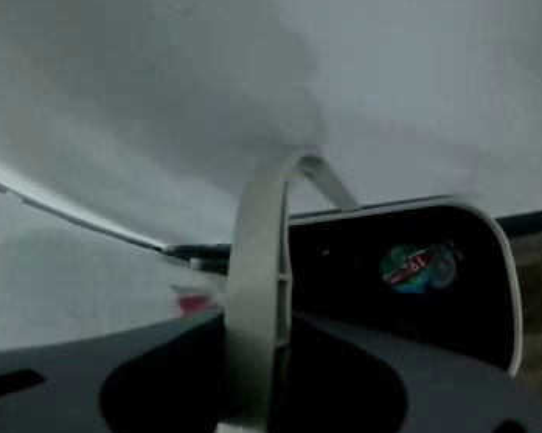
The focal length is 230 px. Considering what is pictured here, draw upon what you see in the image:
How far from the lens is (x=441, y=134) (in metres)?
0.097

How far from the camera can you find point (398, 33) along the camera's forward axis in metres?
0.056

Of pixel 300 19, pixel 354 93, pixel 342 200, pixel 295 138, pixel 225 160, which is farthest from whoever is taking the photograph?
pixel 342 200

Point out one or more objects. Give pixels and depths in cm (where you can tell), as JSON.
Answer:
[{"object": "arched white handle", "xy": [257, 247], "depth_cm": 8.9}, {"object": "dark container", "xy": [410, 295]}]

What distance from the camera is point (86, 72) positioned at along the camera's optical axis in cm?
7.1

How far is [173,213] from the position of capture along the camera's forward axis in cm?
23.7

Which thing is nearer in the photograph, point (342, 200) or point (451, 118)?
point (451, 118)

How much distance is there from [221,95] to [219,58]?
0.018 metres

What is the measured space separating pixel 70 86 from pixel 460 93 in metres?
0.171

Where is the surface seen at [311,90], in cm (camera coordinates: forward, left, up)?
(8.2, -1.6, 4.8)

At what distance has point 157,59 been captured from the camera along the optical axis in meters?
0.070

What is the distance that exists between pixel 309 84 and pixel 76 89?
0.106m

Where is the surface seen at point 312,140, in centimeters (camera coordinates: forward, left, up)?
(11.2, -2.1, 3.8)

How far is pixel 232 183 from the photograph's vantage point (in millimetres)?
163

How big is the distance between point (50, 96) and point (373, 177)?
19.2 cm

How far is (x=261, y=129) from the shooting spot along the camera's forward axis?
106 millimetres

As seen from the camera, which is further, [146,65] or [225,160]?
[225,160]

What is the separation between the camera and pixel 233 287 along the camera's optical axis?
3.35 inches
